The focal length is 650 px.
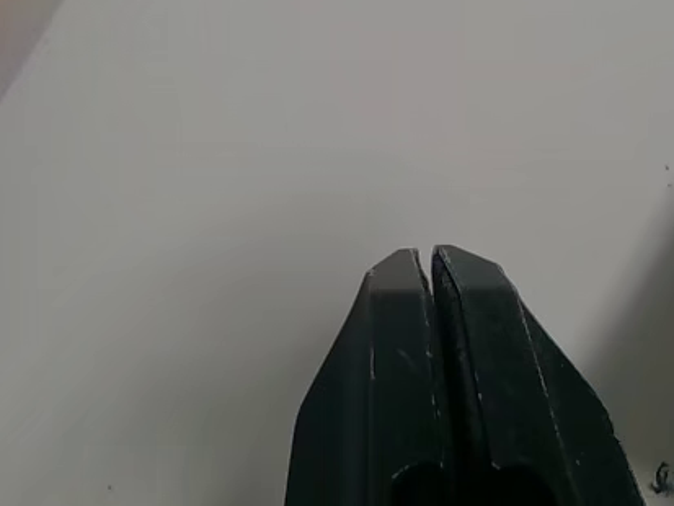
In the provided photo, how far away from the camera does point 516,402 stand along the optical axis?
0.208 ft

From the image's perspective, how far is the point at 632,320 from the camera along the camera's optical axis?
5.09 inches

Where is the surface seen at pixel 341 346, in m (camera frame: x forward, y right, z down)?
(0.074, 0.001, 0.011)

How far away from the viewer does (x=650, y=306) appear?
0.129m

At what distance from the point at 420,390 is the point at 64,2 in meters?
0.303

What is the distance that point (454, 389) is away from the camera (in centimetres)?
6.9

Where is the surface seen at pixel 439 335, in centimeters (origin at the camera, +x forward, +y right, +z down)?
(7.6, 1.2, 1.0)

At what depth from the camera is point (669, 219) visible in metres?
0.133

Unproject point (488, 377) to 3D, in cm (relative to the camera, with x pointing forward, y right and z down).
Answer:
(6.6, 1.5, 1.3)

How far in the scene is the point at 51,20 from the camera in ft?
0.990

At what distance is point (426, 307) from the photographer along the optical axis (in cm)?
7.7

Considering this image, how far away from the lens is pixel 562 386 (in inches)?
2.63

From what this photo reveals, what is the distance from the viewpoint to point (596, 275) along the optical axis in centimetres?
13.7

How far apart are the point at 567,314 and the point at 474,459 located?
85 millimetres
